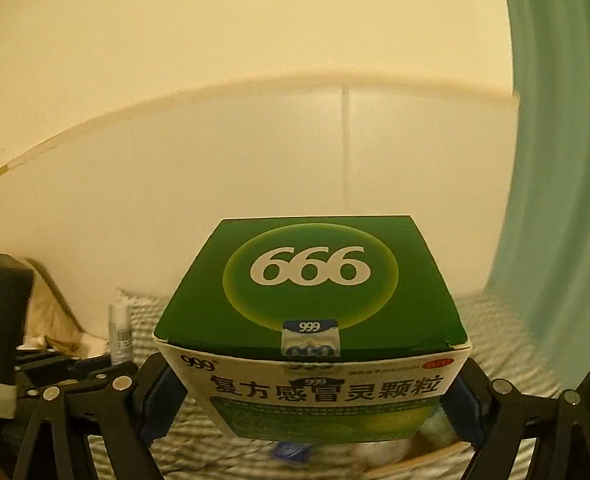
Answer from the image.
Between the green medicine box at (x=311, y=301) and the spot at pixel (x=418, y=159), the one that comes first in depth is the green medicine box at (x=311, y=301).
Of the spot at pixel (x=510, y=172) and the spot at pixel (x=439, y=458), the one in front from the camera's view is the spot at pixel (x=439, y=458).
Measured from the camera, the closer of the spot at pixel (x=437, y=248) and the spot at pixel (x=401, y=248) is the spot at pixel (x=401, y=248).
